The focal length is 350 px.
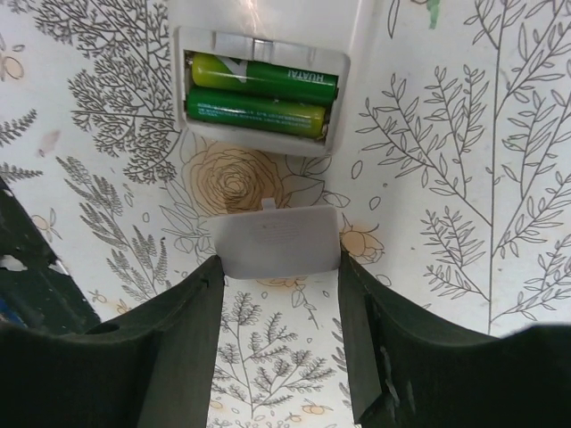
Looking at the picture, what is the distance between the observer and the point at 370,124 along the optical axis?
0.383 ft

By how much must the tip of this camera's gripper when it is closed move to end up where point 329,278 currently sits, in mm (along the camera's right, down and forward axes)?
(21, 8, 8)

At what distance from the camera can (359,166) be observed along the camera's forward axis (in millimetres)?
125

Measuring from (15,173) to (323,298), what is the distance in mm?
149

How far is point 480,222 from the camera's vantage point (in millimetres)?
130

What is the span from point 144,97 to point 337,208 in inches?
3.21

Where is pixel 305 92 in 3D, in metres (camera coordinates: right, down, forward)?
(0.006, -0.036, 0.099)

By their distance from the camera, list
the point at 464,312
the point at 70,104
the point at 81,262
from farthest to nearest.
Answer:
the point at 81,262 > the point at 464,312 > the point at 70,104

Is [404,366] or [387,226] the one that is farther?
[387,226]

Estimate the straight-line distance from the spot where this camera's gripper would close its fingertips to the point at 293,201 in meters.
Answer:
0.028

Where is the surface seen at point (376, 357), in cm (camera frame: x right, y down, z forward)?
(2.1, 3.2, 8.1)

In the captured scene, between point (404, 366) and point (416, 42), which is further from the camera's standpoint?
point (416, 42)

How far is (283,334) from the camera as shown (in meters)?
0.184

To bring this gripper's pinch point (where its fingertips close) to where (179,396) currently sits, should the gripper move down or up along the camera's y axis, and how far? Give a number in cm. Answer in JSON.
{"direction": "down", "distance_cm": 2.2}

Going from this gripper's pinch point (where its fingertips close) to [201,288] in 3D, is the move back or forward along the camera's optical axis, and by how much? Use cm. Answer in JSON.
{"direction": "back", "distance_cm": 4.5}

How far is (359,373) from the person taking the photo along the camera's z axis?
0.326 ft

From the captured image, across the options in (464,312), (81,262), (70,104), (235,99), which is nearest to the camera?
(235,99)

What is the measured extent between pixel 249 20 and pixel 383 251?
98 millimetres

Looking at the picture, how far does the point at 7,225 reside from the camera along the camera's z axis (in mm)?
177

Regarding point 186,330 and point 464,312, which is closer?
point 186,330

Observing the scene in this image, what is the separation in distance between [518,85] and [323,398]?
0.190 meters

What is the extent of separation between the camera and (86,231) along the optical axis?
0.543 feet

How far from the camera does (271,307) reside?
0.174m

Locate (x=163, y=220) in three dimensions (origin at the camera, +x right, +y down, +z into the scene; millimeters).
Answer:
(-54, 1, 154)

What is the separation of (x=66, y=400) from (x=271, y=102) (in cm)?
8.7

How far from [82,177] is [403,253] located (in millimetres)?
139

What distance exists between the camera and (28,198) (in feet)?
0.523
